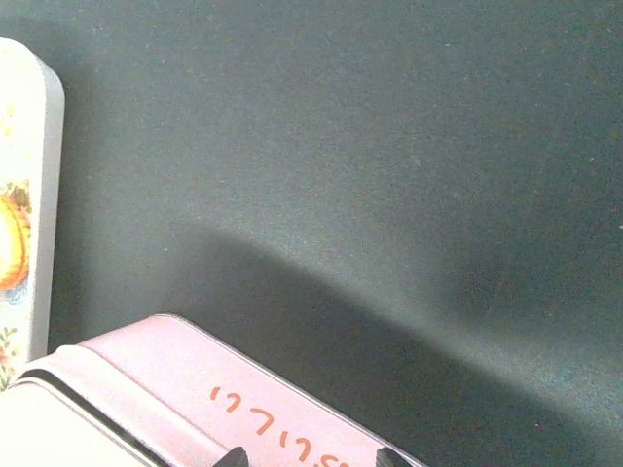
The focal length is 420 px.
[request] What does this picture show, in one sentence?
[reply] A pink case-like object with orange-red markings lies at the bottom of a dark surface, with part of a pale, colorfully decorated object at the left edge and two dark gripper tips at the bottom.
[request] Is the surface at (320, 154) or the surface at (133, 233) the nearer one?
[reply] The surface at (320, 154)
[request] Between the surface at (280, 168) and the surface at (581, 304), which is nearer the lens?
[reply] The surface at (581, 304)
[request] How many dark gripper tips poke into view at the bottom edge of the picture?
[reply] Two dark gripper tips are visible at the bottom edge.
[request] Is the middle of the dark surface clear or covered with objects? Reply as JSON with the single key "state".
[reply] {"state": "clear"}
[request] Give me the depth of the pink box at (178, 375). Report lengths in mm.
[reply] About 133 mm
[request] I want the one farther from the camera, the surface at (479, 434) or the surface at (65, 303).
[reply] The surface at (65, 303)
